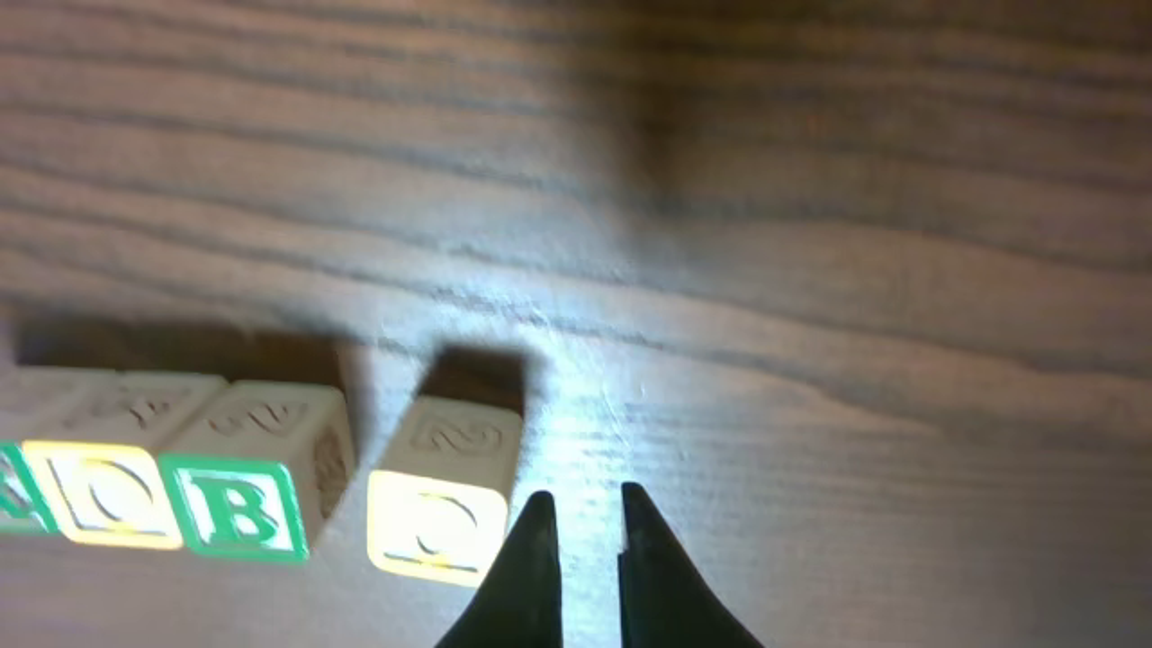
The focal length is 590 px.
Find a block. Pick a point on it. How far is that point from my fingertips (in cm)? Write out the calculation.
Where the fingertips would meet: pixel (569, 535), depth ≈ 9.5 cm
Block: pixel (258, 467), depth ≈ 12.6 cm
Forward = object depth - fingertip depth = 12.6 - 9.5 = 3.1 cm
Right of the fingertips ≈ -6.7 cm
Down from the fingertips ≈ -0.3 cm
Straight-line distance = √(forward² + right² + down²) = √(3.1² + (-6.7)² + (-0.3)²) = 7.4 cm
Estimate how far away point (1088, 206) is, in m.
0.12
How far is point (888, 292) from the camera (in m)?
0.13
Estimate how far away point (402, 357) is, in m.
0.15
